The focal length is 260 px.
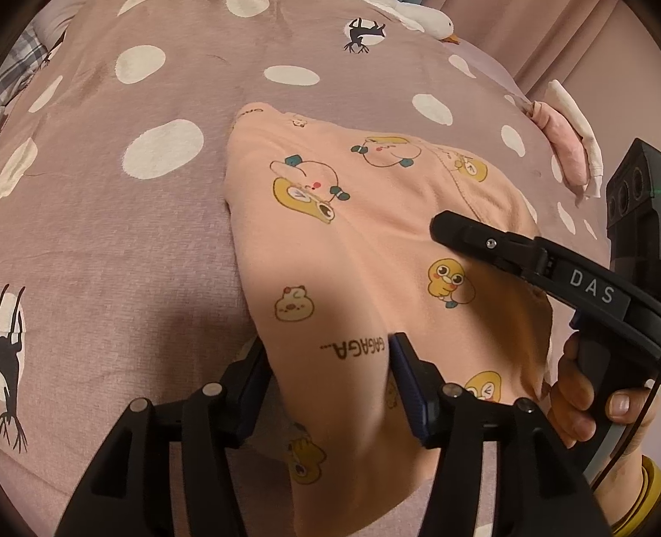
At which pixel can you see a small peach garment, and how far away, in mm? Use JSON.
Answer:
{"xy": [376, 232], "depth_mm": 126}

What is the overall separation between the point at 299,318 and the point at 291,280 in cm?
1.4

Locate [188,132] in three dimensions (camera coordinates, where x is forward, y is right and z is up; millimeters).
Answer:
(163, -110, 105)

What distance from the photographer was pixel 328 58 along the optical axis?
0.908 ft

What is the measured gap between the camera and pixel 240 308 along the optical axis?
0.119m

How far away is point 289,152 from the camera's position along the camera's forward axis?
0.129 metres

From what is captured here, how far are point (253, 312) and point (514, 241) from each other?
115mm

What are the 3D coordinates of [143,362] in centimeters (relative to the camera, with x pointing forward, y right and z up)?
(9.2, -8.6, -4.2)

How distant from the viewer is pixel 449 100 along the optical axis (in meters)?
0.319

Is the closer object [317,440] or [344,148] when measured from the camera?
[317,440]

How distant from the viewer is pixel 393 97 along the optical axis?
287mm

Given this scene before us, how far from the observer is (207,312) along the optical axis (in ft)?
0.373

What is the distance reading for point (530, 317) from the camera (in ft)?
0.370

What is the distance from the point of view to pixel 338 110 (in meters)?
0.233

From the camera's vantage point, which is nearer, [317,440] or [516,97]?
[317,440]

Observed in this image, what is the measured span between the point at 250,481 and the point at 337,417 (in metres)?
0.056

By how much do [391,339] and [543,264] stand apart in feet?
0.236

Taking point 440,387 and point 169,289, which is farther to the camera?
point 169,289

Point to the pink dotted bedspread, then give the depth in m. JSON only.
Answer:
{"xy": [118, 232], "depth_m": 0.115}
